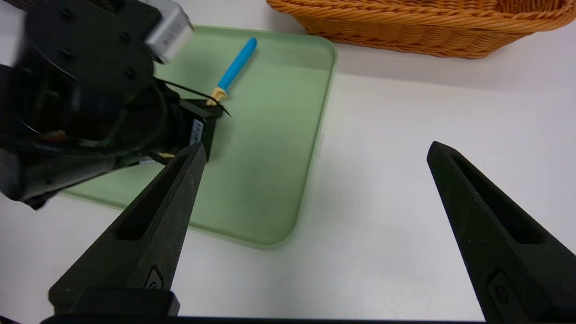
The camera's distance to the surface at (488, 131) comes out to 31.2 cm.
From the viewpoint of this photo, the surface at (479, 108) is 32.2 cm away.
From the camera's viewpoint, the closer of the surface at (550, 182) and the surface at (427, 43) is the surface at (550, 182).
The distance between the lens and the surface at (413, 48) is 34.9 cm.
Measured from the camera, the surface at (414, 67) is 35.1 cm away.
Seen from the camera, the surface at (344, 79) lies at a depth of 36.0 cm.
